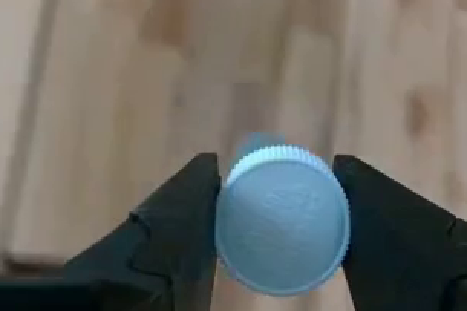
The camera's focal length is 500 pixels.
What gripper opening do I need for the pale blue bottle at column 280, row 219?
Answer: Approx. 24 mm
